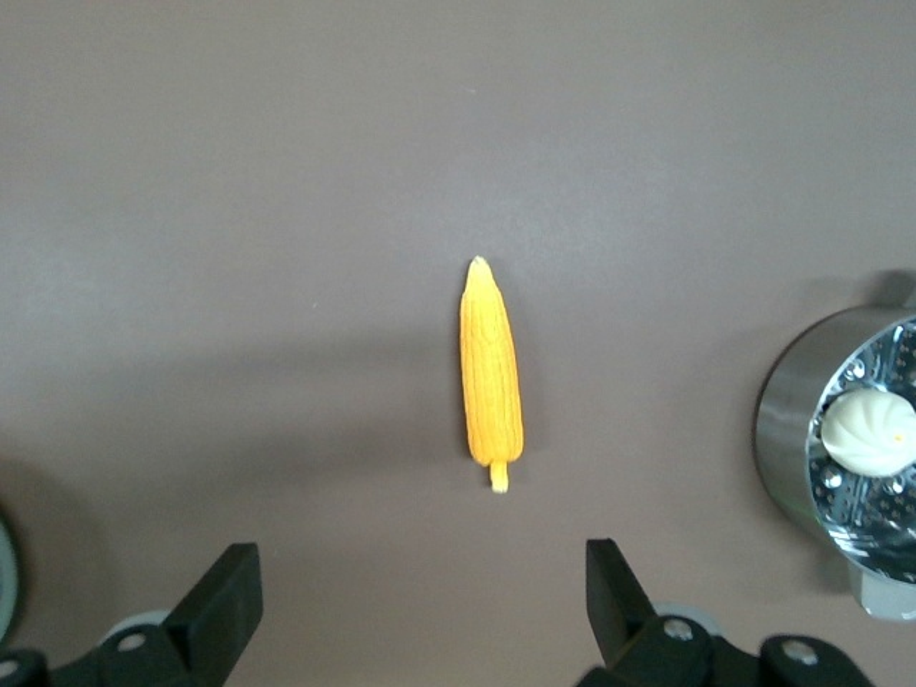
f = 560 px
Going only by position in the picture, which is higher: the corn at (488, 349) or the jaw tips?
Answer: the corn at (488, 349)
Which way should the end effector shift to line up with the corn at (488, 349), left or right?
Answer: right
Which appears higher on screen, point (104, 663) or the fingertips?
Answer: the fingertips
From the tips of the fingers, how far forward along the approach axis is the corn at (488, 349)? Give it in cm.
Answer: 31.0 cm
